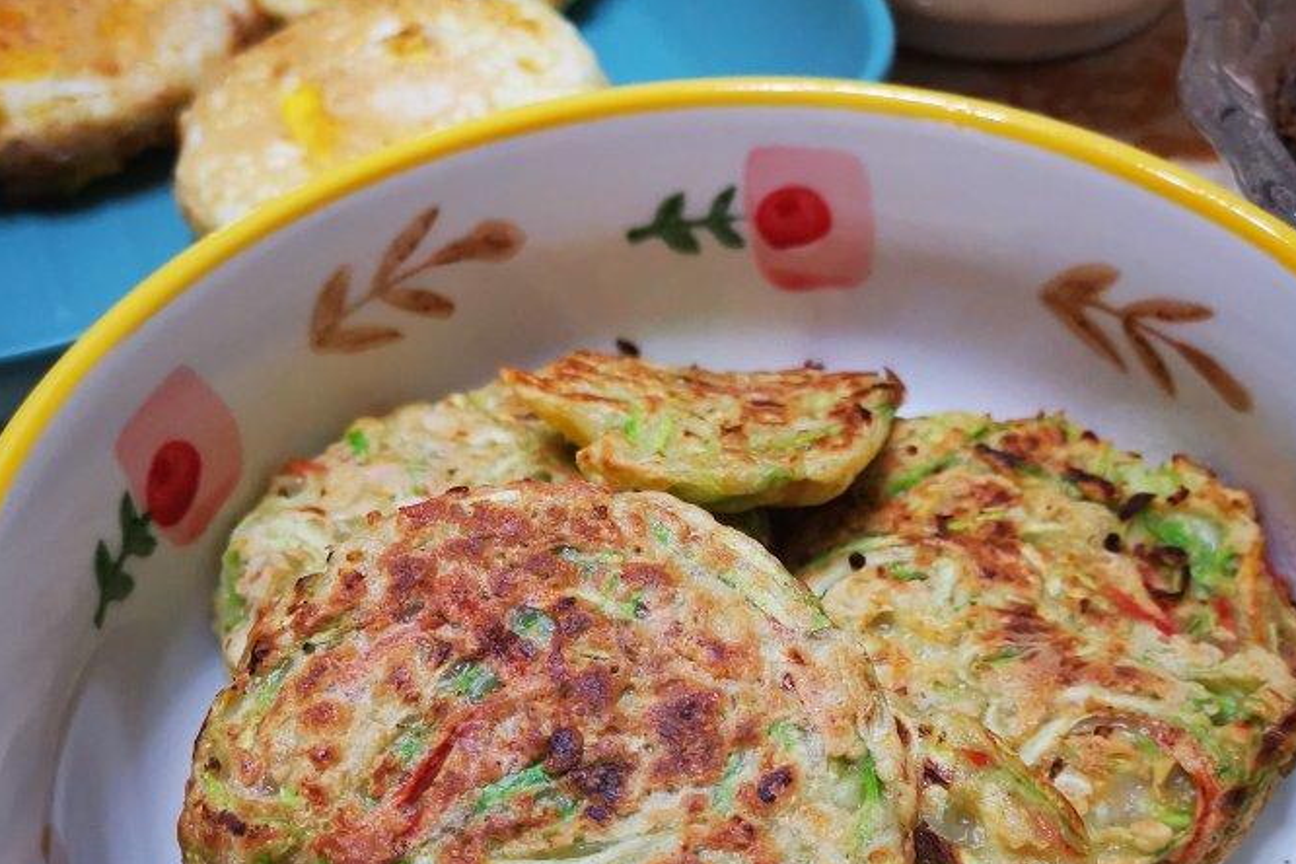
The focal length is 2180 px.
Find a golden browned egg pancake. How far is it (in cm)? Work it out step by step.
Location: (364, 90)
Endpoints: (181, 152), (571, 24)
Size in the image = √((571 - 181)² + (152 - 24)²) = 410 px
Real size ≈ 7.5 cm
Distance from the camera = focal length · real size / size in the image = 2180 · 7.5 / 410 = 39.9 cm
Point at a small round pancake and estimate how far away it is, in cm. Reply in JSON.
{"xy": [543, 849], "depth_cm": 23.6}
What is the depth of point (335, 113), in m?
0.40
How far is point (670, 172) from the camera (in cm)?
31.3
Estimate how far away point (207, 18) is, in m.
0.44
